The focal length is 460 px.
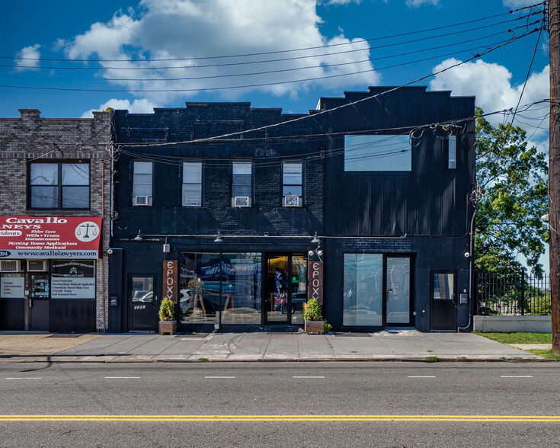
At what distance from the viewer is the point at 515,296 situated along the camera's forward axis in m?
16.0

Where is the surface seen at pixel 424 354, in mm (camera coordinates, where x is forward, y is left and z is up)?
(12398, -3870, -3512)

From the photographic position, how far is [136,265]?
53.2 feet

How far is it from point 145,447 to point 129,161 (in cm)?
1213

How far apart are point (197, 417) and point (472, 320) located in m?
11.9

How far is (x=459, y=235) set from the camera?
52.4 ft

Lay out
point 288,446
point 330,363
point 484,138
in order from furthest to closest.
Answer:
point 484,138 > point 330,363 > point 288,446

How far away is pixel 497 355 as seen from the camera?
1237cm

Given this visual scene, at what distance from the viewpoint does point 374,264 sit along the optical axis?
52.9ft

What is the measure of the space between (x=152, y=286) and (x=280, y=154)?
6.44 meters

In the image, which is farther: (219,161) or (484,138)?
(484,138)

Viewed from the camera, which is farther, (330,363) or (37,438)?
(330,363)

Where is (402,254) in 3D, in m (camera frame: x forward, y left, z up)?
(16.19, -4.30, -1.06)

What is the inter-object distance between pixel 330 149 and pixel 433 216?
429cm

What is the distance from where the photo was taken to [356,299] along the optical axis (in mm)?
16031

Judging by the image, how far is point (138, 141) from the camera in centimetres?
1630

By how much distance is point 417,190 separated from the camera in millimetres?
16062

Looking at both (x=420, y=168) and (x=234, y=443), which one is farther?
(x=420, y=168)

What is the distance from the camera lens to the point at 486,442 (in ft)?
19.9

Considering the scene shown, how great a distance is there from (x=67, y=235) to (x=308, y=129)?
907 cm

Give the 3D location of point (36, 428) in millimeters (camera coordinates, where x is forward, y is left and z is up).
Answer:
(6594, 3485, -2924)

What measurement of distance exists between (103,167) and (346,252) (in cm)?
896

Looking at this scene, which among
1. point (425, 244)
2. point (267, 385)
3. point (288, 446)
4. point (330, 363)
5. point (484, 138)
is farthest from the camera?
point (484, 138)
